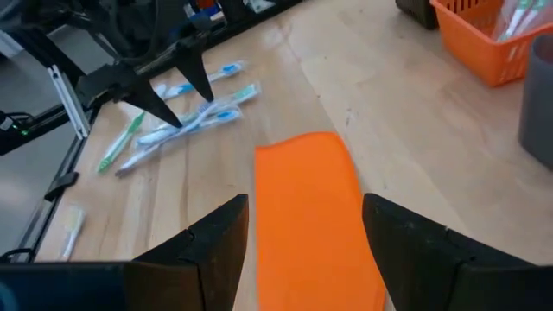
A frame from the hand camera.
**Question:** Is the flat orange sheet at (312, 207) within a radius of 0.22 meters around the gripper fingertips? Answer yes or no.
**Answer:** Yes

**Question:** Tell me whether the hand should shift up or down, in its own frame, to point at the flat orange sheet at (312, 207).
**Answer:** Down

